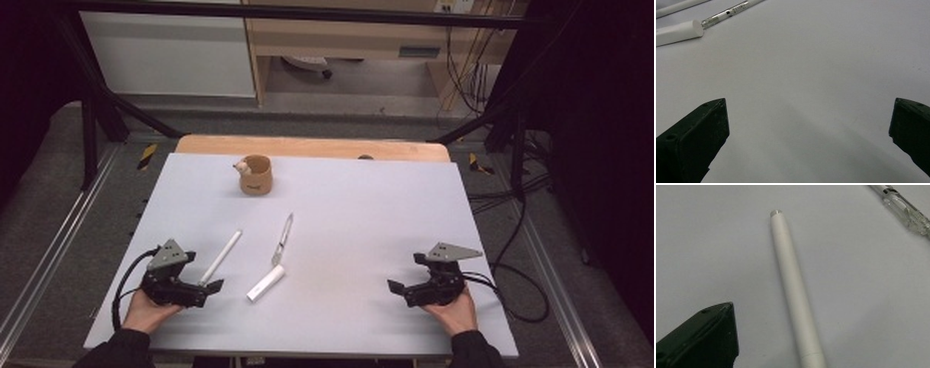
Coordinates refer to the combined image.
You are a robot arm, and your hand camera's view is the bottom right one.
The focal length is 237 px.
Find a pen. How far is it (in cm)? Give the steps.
Pixel: (800, 309)
Endpoints: (789, 315), (811, 310)
Apparent size = √((811 - 789)² + (315 - 310)²) = 23 px
Physical size ≈ 1.3 cm
Depth = focal length × physical size / apparent size = 237 × 1.3 / 23 = 13.4 cm
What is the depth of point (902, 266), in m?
0.17
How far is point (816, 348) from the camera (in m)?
0.13
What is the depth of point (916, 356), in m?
0.14
